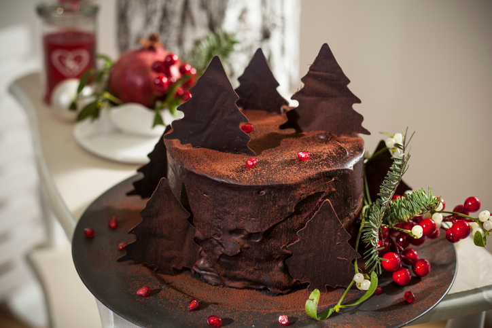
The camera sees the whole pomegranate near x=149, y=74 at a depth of 815mm.
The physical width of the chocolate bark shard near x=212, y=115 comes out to 79mm.
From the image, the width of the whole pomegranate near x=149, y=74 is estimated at 100mm.
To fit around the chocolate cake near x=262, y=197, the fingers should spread 204mm.
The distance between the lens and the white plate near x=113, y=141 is 838mm.
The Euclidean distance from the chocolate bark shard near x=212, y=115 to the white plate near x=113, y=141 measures 280mm.
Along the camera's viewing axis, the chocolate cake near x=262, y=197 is 559mm out.
